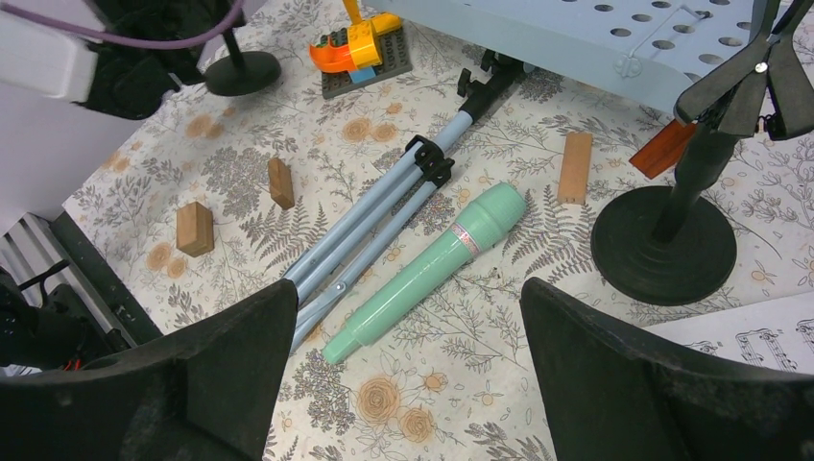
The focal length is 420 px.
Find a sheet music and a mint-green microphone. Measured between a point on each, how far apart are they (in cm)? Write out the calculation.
Sheet music: at (769, 336), depth ≈ 30.8 cm
Mint-green microphone: at (432, 270), depth ≈ 38.2 cm
Gap in the image plane ≈ 25.3 cm
Depth gap = 38.2 - 30.8 = 7.4 cm
Distance = √(gap in the image plane² + depth gap²) = √(25.3² + 7.4²) = 26.4 cm
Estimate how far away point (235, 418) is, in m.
0.097
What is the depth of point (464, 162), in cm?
46.1
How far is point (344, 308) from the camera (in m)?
0.424
